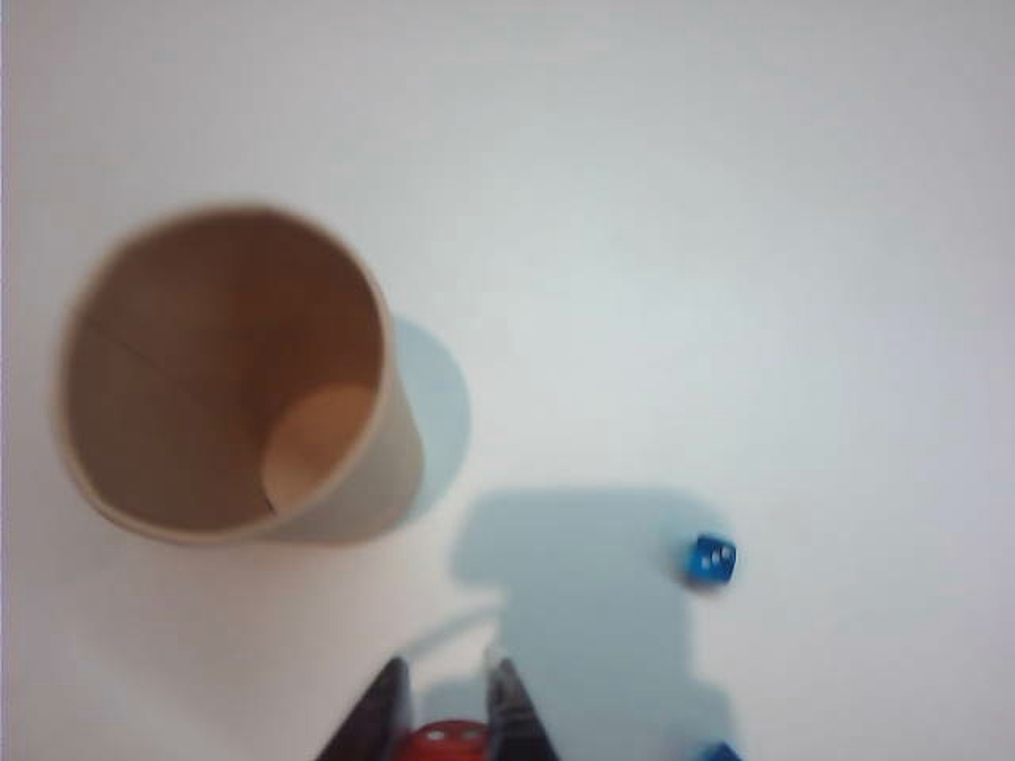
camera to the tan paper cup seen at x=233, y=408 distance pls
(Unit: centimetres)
22.4 cm
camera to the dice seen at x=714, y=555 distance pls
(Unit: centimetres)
22.1 cm
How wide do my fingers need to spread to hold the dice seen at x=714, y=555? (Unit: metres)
0.013 m
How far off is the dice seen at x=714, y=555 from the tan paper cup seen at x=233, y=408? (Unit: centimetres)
15.5 cm
